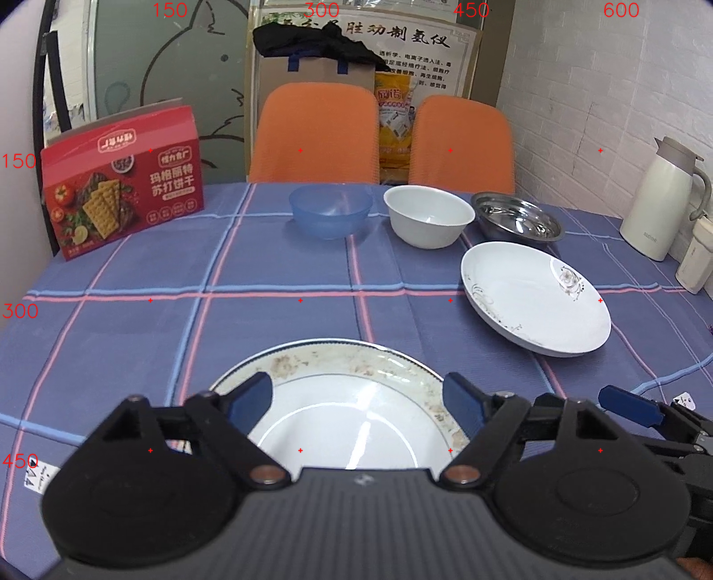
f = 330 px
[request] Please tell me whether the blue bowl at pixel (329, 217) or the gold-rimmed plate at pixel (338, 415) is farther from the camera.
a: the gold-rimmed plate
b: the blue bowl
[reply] b
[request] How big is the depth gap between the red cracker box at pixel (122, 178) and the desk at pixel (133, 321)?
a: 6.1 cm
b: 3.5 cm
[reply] a
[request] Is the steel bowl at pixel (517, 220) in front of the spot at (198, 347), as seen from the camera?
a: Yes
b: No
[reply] b
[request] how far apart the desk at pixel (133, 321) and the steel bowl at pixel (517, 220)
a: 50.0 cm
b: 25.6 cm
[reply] a
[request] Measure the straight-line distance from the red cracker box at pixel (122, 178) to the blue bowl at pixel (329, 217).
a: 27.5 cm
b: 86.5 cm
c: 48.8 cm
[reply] a
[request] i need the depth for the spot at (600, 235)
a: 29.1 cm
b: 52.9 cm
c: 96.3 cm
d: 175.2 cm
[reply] b
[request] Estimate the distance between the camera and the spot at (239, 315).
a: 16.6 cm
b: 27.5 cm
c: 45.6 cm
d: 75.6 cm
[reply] b
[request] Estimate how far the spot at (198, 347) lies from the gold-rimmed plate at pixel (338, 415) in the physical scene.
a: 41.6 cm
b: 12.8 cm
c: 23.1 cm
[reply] b
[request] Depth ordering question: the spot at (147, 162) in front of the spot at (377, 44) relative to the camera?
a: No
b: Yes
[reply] b
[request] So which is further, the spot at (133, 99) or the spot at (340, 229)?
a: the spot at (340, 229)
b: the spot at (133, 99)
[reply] b
